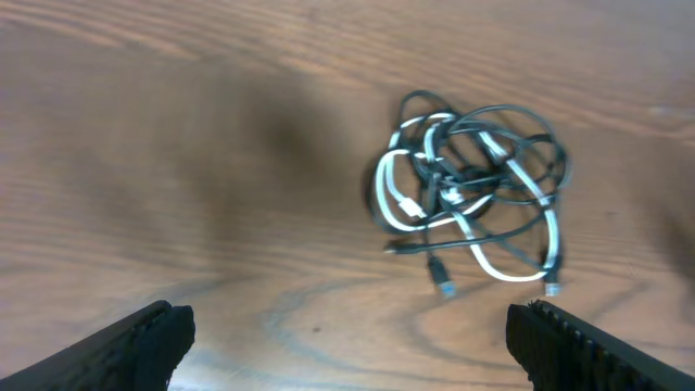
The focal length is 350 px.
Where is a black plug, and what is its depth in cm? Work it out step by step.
Pixel: (440, 277)
Opposite edges: (430, 257), (450, 296)
Size in the image = sqrt((450 - 430)^2 + (296 - 257)^2) = 44 px
Actual size ≈ 3.8 cm
Distance = focal length * actual size / size in the image = 350 * 3.8 / 44 = 30.2 cm
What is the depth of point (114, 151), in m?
0.265
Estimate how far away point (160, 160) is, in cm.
27.3
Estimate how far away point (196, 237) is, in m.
0.265
